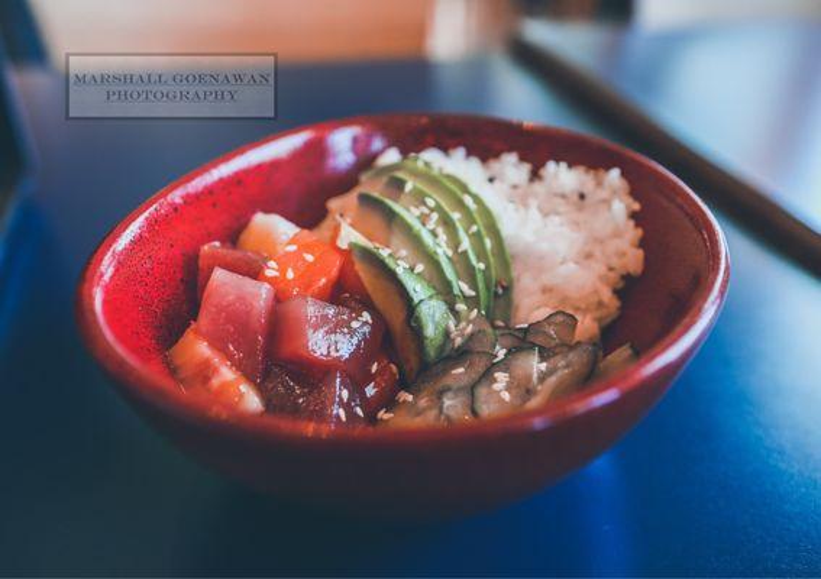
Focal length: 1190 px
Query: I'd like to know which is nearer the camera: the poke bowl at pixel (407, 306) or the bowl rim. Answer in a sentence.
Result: The bowl rim is the nearer one.
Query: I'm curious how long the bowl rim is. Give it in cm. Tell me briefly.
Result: Around 14.7 cm, longest side.
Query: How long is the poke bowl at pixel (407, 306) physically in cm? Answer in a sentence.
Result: I'd guess 18.1 cm.
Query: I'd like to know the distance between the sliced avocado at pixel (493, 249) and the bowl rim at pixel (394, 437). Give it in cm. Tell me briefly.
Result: Roughly 12.4 cm in a straight line.
